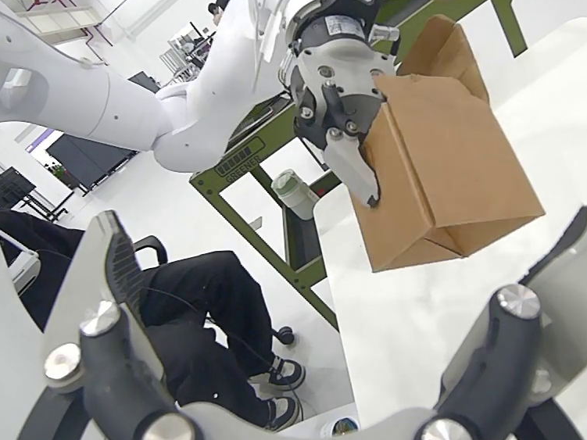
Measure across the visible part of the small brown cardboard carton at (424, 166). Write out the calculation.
True size: about 13.5 cm
Edges: (384, 75), (465, 257)
Apparent size = sqrt((465 - 384)^2 + (257 - 75)^2) = 199 px
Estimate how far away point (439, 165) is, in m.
0.202
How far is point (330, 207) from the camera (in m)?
0.726
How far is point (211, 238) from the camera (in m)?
2.526
